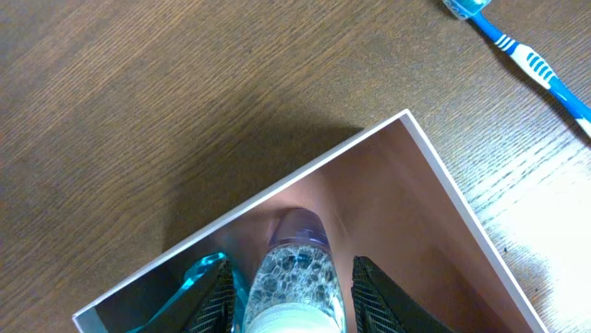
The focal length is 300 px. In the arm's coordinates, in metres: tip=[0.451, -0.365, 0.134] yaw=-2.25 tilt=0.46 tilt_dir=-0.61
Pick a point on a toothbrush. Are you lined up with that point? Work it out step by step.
Toothbrush: at (528, 65)
Spot straight below the gripper: (300, 220)
Error right in the picture: about 0.163 m
Error up in the picture: about 0.108 m
Picture right, in the arm's axes = (cos(yaw), sin(yaw)) = (cos(-2.25), sin(-2.25)) = (-0.628, -0.778)
Picture up, in the arm's axes = (-sin(yaw), cos(yaw)) = (0.778, -0.628)
Move = error right * picture right + error up * picture up = 0.163 * (-0.628, -0.778) + 0.108 * (0.778, -0.628) = (-0.018, -0.195) m
New position = tip + move = (0.451, -0.365) + (-0.018, -0.195) = (0.433, -0.560) m
Length of the move = sqrt((-0.018)^2 + (-0.195)^2) = 0.196 m
Lined up (within 0.02 m)? 0.196 >= 0.02, so no
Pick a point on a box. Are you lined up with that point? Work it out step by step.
Box: at (379, 188)
Spot straight below the gripper: (300, 220)
Error right in the picture: about 0.059 m
Error up in the picture: about 0.018 m
Picture right, in the arm's axes = (cos(yaw), sin(yaw)) = (cos(-2.25), sin(-2.25)) = (-0.628, -0.778)
Picture up, in the arm's axes = (-sin(yaw), cos(yaw)) = (0.778, -0.628)
Move = error right * picture right + error up * picture up = 0.059 * (-0.628, -0.778) + 0.018 * (0.778, -0.628) = (-0.023, -0.057) m
New position = tip + move = (0.451, -0.365) + (-0.023, -0.057) = (0.428, -0.422) m
Length of the move = sqrt((-0.023)^2 + (-0.057)^2) = 0.061 m
Lined up (within 0.02 m)? 0.061 >= 0.02, so no
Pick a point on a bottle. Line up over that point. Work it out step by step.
Bottle: at (294, 303)
Spot straight below the gripper: (300, 220)
Error right in the picture: about -0.001 m
Error up in the picture: about -0.018 m
Picture right, in the arm's axes = (cos(yaw), sin(yaw)) = (cos(-2.25), sin(-2.25)) = (-0.628, -0.778)
Picture up, in the arm's axes = (-sin(yaw), cos(yaw)) = (0.778, -0.628)
Move = error right * picture right + error up * picture up = -0.001 * (-0.628, -0.778) + (-0.018) * (0.778, -0.628) = (-0.013, 0.012) m
New position = tip + move = (0.451, -0.365) + (-0.013, 0.012) = (0.438, -0.353) m
Length of the move = sqrt((-0.013)^2 + 0.012^2) = 0.018 m
Lined up before moving (within 0.02 m)? 0.018 < 0.02, so yes
